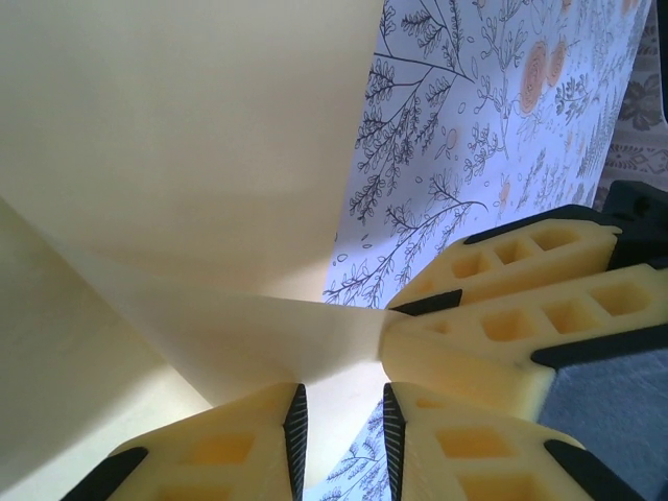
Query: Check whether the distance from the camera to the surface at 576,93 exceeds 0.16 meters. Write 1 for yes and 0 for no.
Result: 1
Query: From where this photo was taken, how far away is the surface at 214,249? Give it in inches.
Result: The surface at 214,249 sits about 3.9 inches away.
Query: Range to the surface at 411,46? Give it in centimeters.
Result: Looks like 13.4 centimeters.
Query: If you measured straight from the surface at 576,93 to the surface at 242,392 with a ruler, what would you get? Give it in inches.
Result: Looks like 13.2 inches.
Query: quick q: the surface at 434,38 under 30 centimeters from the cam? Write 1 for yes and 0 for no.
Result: 1
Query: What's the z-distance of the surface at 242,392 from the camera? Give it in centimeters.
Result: I'd estimate 10.6 centimeters.
